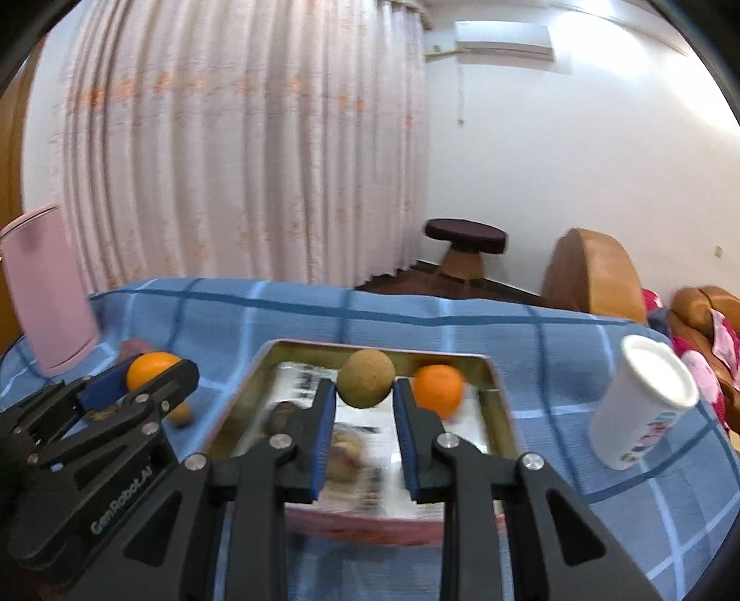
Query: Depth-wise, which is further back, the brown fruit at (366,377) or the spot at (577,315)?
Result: the spot at (577,315)
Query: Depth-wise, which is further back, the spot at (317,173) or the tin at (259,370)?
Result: the spot at (317,173)
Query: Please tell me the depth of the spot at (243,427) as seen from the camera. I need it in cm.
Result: ~19.5 centimetres
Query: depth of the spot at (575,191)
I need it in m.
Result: ~1.579 metres
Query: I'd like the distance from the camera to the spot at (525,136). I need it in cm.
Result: ~161.7 centimetres
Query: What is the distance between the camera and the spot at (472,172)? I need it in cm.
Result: ~202.2 centimetres
